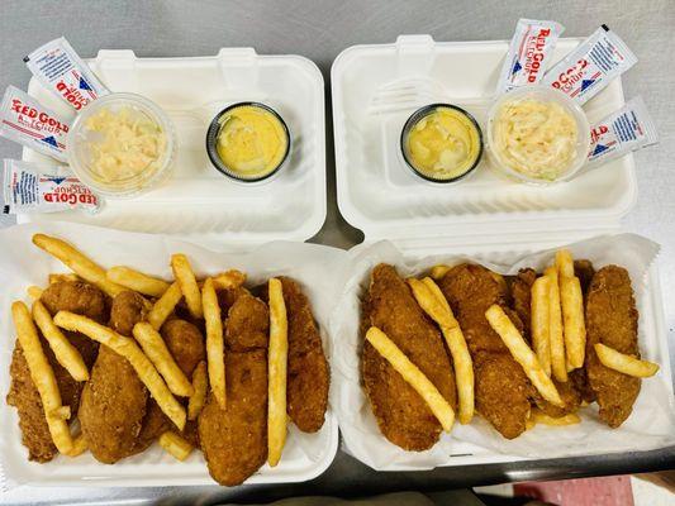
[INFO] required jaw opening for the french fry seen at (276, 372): 11 millimeters
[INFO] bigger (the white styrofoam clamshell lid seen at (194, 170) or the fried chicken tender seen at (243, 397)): the white styrofoam clamshell lid
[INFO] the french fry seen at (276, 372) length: 117 millimeters
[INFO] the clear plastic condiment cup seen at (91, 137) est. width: 76 millimeters
